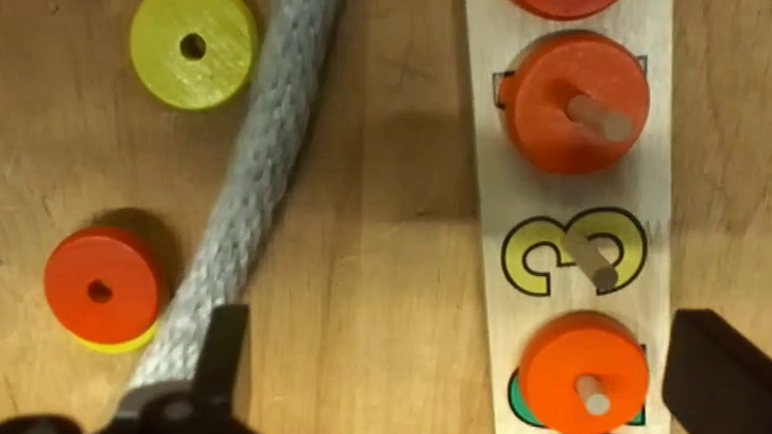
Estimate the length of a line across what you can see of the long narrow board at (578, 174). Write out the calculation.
Actual span ≈ 5.3 cm
Edges: (477, 176), (670, 174)
Apparent span = √((670 - 477)² + (176 - 174)²) = 193 px
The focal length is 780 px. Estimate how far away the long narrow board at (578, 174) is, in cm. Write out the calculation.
Depth = focal length × actual span / apparent span = 780 × 5.3 / 193 = 21.4 cm
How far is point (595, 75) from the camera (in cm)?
20.2
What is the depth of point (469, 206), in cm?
23.9
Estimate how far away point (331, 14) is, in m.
0.216
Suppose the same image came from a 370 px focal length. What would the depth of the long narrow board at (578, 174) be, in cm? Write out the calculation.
Depth = focal length × actual span / apparent span = 370 × 5.3 / 193 = 10.2 cm
